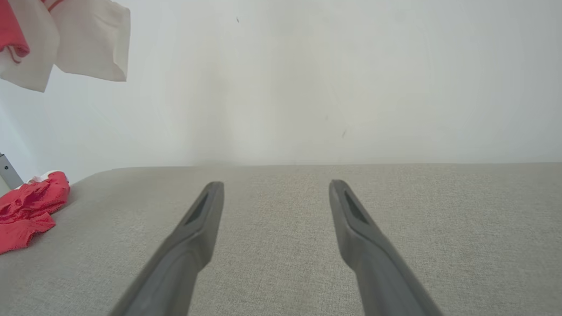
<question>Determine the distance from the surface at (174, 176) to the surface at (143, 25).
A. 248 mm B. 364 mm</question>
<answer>B. 364 mm</answer>
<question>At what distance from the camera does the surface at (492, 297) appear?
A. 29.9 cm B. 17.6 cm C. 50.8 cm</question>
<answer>B. 17.6 cm</answer>
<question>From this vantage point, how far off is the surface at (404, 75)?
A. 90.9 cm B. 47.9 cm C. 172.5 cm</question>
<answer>B. 47.9 cm</answer>
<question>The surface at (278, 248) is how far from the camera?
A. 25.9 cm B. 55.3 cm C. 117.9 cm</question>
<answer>A. 25.9 cm</answer>
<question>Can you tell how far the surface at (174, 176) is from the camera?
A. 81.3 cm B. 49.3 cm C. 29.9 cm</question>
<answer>B. 49.3 cm</answer>
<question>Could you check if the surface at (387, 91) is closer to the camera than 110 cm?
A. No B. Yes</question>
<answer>B. Yes</answer>
